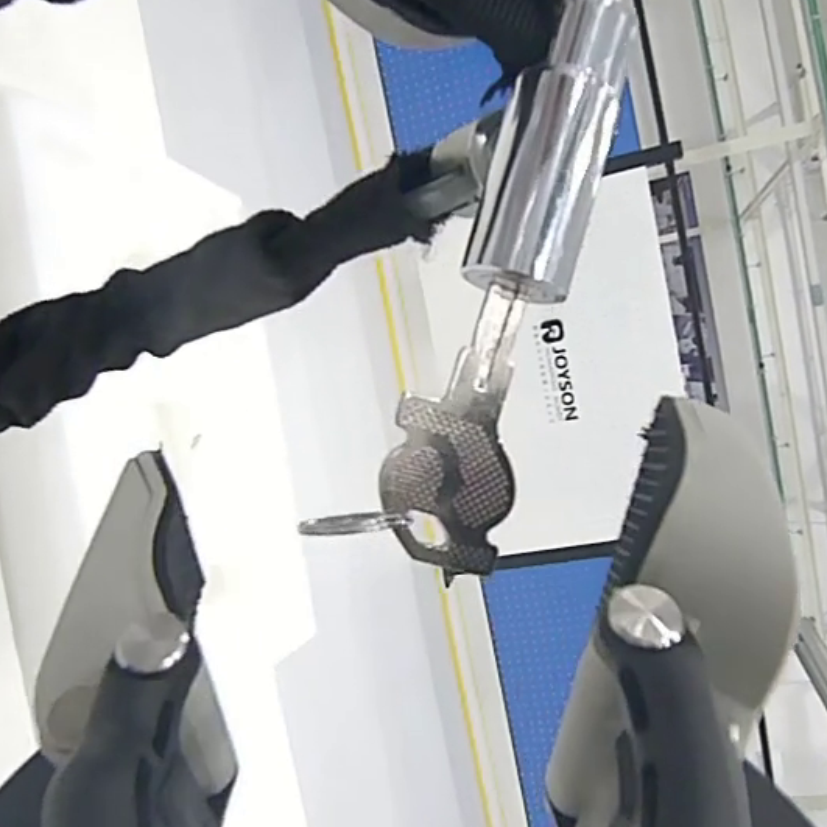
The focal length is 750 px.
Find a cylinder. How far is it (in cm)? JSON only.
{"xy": [558, 123], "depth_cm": 12.4}
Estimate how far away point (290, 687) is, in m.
1.75
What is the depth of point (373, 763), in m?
2.12
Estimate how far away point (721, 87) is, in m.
3.88
